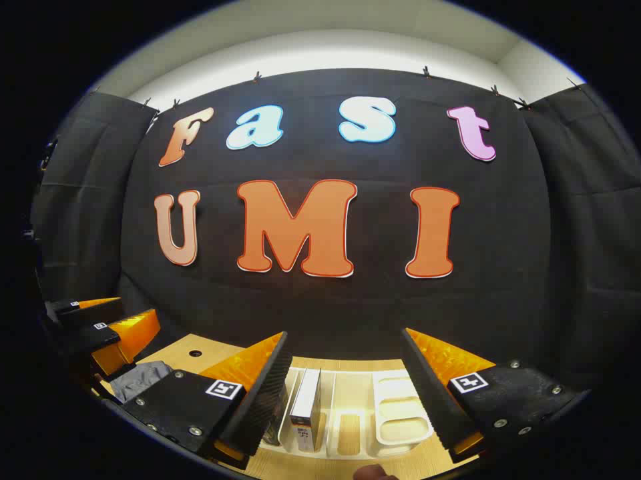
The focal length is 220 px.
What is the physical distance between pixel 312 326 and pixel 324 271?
0.232 metres

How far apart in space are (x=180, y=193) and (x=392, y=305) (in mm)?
877

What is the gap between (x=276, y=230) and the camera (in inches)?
24.72

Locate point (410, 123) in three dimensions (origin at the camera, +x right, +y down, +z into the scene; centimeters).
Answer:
(28.0, -43.3, 55.5)

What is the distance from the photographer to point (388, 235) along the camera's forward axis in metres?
0.583

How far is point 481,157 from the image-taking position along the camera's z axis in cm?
53.0

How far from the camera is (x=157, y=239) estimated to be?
0.726 metres

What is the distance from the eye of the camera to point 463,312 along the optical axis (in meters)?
0.575

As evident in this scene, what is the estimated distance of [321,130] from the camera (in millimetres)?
595

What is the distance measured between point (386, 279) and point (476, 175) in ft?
1.622

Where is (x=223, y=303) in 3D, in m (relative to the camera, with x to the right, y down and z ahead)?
(-0.363, 0.260, 0.706)

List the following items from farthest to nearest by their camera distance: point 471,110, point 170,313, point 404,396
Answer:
point 170,313, point 471,110, point 404,396

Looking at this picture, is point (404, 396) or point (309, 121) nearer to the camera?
point (404, 396)

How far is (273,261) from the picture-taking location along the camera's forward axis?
64.6 cm

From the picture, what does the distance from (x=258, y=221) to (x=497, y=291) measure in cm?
86.0

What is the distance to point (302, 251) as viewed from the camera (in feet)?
2.056

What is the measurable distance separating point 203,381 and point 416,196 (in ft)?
2.075

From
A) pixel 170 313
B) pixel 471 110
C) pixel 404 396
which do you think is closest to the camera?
pixel 404 396

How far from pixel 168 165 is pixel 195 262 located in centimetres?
48.9

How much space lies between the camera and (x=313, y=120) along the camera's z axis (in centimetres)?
59.9

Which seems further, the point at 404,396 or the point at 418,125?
the point at 418,125

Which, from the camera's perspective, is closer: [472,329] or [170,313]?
[472,329]

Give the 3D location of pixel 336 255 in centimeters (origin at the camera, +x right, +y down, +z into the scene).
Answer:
(4.7, 5.1, 61.1)
